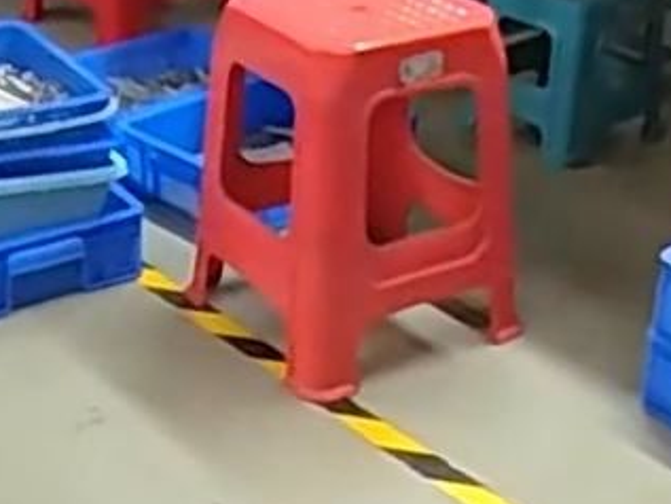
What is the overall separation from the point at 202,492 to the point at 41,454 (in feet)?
0.66

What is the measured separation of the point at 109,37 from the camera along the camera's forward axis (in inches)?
104.93

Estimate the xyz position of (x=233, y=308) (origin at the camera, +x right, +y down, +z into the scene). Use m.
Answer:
(-0.136, 0.075, 1.785)

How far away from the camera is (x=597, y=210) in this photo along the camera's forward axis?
262.1 centimetres

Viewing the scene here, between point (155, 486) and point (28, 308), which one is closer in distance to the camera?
point (155, 486)

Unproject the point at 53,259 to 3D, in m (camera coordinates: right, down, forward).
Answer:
(-0.373, 0.010, 1.779)

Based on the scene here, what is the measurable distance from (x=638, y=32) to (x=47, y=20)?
1.24 metres

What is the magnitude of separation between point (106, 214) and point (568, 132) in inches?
31.27

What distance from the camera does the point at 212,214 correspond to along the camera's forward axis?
1.74 metres

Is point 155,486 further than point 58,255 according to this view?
No

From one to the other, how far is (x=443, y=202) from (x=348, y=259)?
23.0 cm

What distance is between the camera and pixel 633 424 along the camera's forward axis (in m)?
1.58

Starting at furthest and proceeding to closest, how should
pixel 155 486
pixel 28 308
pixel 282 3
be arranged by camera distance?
pixel 28 308 > pixel 282 3 > pixel 155 486

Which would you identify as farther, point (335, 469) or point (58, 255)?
point (58, 255)

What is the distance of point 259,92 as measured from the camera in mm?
2090

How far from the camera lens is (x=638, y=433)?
1.57 m

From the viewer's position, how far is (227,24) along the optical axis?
1.67m

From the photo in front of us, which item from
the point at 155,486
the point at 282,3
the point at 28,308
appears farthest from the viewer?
the point at 28,308

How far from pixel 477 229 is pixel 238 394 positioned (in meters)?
0.36

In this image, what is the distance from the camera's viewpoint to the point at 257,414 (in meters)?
1.58

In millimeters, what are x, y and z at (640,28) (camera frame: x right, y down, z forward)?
(516, -378, 2275)

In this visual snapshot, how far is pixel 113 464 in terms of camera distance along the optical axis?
1.50m

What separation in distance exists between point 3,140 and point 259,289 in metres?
0.38
